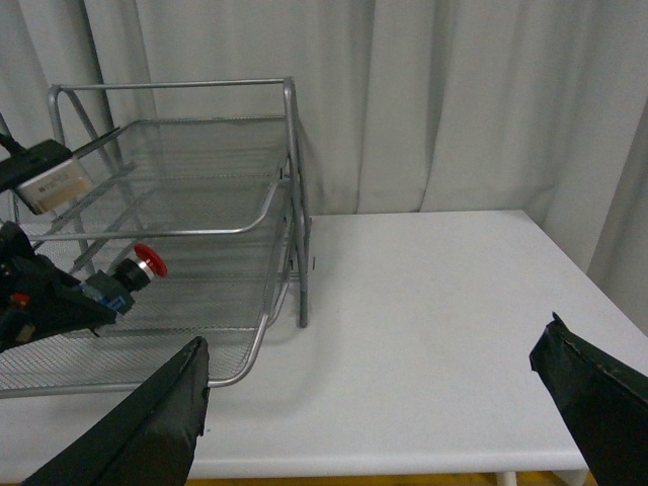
What depth does the camera see the rack located at x=294, y=153 at, in centimetres? Tell me briefly. The rack located at x=294, y=153 sits about 45.1 centimeters away.
How far does the button located at x=138, y=264 lie from the point of view of this shot, in centimetres? Tell me briefly. Depth: 31.6 centimeters.
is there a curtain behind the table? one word yes
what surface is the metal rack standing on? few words a white tabletop
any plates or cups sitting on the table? no, none visible
Depth to the spot at x=535, y=150, please. I need it in centimetres. Tell me briefly. Approximately 65.7 centimeters.
